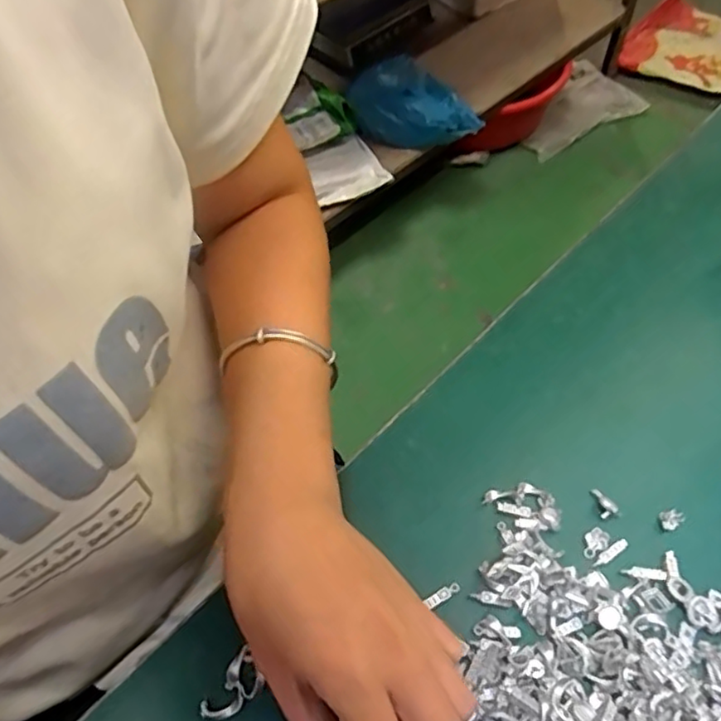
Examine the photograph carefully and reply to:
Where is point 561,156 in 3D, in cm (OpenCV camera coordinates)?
(51.4, -52.3, 158.0)

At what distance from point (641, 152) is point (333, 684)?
1.708 m

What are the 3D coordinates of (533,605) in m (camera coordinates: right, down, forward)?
(0.081, 0.115, 0.288)

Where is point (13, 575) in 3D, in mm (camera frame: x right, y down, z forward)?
(-123, 77, 220)

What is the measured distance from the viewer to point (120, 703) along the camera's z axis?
272 mm

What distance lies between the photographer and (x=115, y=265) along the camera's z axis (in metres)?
0.200

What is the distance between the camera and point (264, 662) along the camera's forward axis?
0.242 metres

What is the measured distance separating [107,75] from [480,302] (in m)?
1.202

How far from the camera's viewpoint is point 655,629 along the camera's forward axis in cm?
28.4

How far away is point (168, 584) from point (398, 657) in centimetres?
15.6

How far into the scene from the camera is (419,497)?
0.328 metres

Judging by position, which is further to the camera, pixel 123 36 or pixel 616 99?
pixel 616 99

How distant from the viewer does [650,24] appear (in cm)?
181.8

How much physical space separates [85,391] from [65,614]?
5.72 inches

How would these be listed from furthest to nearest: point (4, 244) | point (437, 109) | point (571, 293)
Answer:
point (437, 109)
point (571, 293)
point (4, 244)

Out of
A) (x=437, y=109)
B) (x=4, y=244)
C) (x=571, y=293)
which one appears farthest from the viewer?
(x=437, y=109)

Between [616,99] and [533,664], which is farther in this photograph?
[616,99]

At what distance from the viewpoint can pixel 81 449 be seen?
20.2 centimetres

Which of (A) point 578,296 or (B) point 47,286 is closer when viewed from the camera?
(B) point 47,286

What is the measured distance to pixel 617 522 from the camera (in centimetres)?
31.8

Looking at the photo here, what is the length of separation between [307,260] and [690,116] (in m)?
1.654

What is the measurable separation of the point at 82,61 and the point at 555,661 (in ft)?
0.966

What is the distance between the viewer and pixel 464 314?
4.274ft
